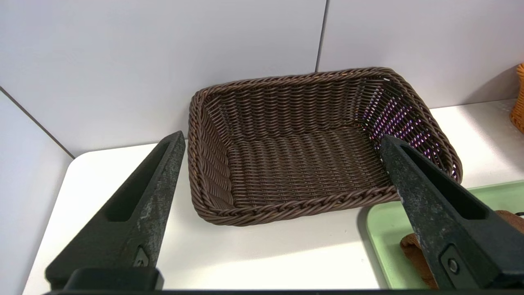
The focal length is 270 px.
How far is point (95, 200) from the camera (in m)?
0.380
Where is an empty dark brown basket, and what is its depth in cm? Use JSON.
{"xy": [286, 207], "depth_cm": 26.2}
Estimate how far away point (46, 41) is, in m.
0.288
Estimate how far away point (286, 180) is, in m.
0.379
